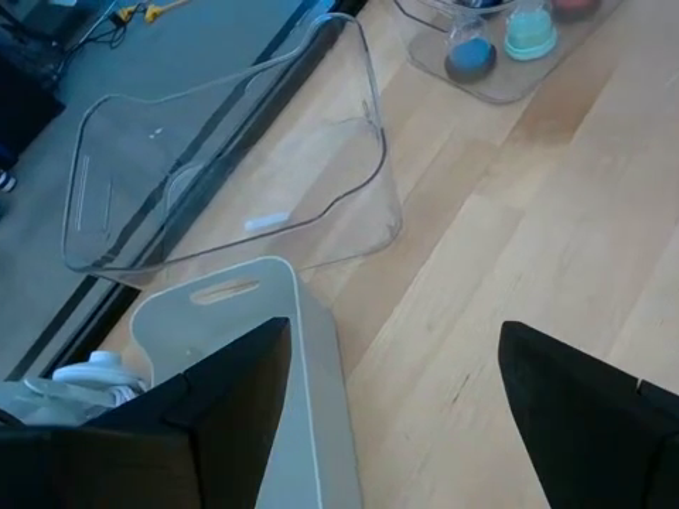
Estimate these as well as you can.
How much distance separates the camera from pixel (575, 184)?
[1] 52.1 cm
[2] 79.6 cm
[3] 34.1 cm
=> 3
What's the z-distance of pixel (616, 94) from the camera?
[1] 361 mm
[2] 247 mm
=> 1
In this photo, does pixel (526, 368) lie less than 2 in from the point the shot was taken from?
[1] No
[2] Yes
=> 1
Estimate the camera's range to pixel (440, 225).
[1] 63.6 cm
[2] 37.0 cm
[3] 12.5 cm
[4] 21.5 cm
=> 2
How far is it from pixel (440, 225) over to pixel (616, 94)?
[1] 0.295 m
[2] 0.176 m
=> 2
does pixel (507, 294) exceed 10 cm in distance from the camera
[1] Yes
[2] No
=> 1
